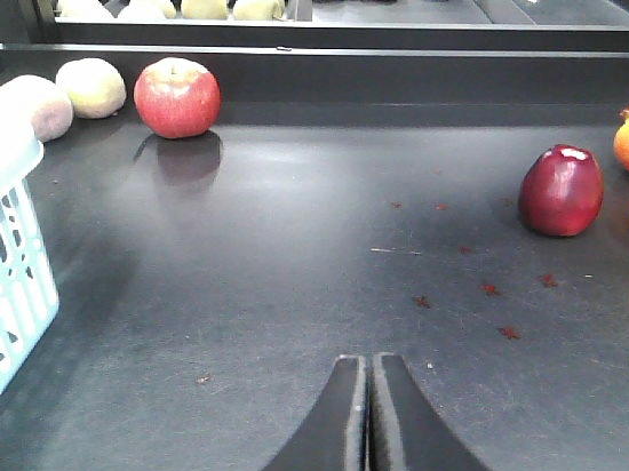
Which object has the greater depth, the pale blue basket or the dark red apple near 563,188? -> The dark red apple.
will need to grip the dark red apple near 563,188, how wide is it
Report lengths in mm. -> 74 mm.
